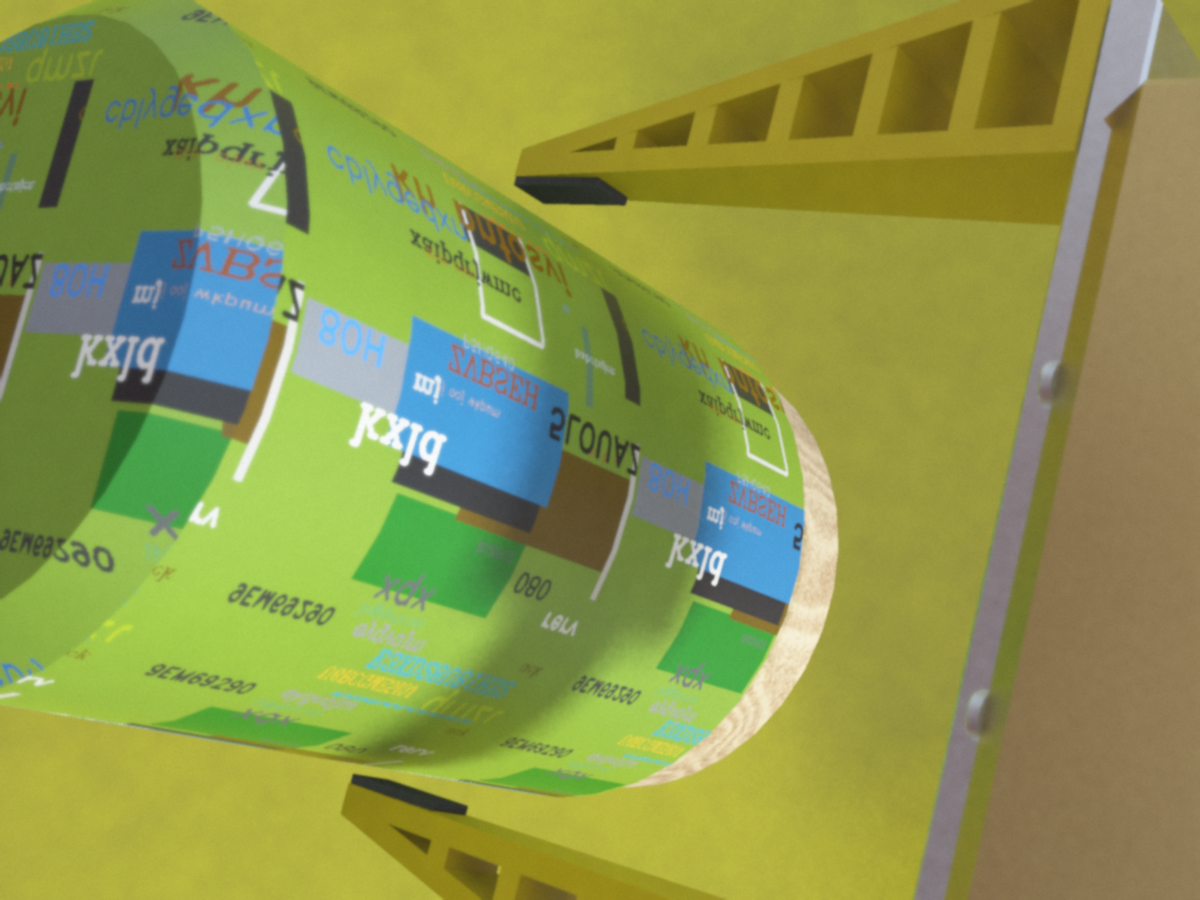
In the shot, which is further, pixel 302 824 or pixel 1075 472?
pixel 302 824

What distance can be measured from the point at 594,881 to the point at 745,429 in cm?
7.9

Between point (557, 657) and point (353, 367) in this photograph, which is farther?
point (557, 657)

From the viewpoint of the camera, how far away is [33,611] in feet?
0.549

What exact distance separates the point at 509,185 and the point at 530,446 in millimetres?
1364

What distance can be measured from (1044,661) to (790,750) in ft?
4.117

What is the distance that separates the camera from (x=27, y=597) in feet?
0.547

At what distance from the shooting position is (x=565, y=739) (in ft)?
0.759

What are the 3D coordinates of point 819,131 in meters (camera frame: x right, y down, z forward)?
(0.028, -0.041, 0.207)

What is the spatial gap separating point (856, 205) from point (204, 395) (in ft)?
0.296

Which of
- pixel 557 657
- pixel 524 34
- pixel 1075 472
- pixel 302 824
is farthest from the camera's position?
pixel 524 34

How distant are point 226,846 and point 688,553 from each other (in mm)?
1204

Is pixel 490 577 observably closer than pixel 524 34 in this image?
Yes

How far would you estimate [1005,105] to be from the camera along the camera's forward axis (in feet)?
0.622

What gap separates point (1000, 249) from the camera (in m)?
1.528

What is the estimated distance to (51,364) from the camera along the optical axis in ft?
0.570

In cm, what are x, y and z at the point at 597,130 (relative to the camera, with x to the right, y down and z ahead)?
(0.0, -4.4, 22.5)

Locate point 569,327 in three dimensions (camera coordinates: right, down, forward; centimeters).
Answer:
(-0.4, -1.6, 20.8)

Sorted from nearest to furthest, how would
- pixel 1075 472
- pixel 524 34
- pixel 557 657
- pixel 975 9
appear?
pixel 1075 472, pixel 975 9, pixel 557 657, pixel 524 34

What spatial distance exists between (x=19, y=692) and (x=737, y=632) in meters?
0.106

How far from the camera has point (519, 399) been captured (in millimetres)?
196

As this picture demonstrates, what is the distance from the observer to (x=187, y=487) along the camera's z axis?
16.3 cm

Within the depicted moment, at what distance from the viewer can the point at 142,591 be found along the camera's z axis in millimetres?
165
